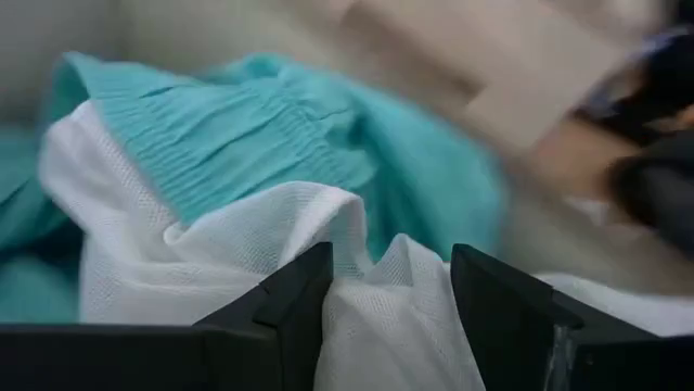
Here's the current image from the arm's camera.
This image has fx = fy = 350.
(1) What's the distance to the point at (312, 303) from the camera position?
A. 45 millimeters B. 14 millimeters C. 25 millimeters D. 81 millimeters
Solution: D
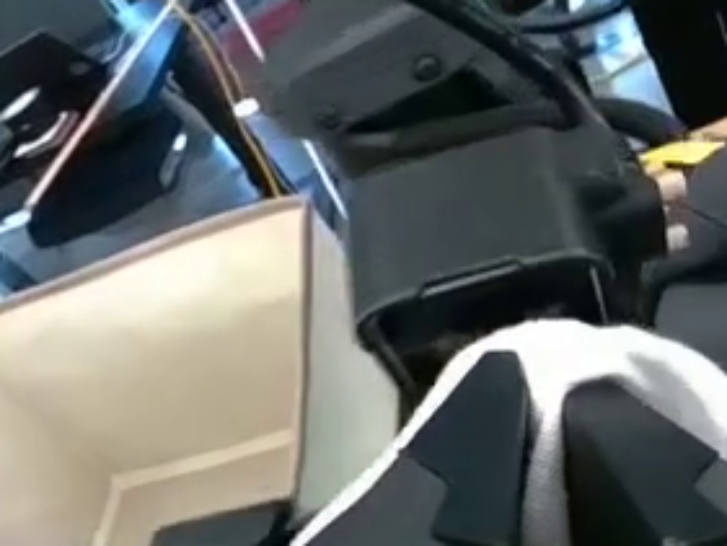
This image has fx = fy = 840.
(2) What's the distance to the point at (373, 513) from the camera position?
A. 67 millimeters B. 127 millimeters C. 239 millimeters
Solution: A
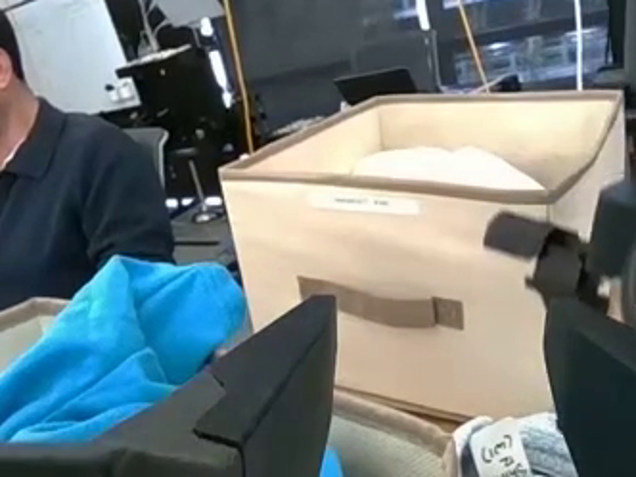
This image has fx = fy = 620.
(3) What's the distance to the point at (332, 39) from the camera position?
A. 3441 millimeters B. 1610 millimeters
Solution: A
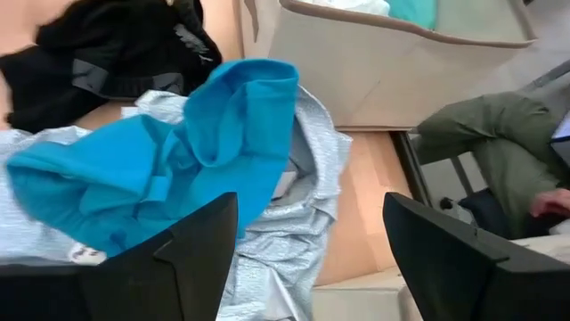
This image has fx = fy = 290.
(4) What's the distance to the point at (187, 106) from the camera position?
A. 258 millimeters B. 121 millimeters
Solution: A
